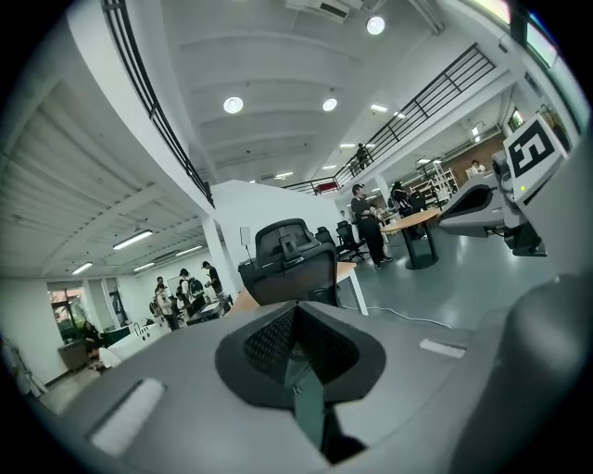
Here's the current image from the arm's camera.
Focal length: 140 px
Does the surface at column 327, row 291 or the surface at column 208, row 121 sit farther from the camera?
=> the surface at column 208, row 121
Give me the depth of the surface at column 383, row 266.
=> 8.4 ft
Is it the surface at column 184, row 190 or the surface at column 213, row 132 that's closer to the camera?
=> the surface at column 184, row 190
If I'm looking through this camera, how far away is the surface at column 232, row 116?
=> 11.9 ft
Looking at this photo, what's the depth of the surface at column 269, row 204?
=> 12.6 ft
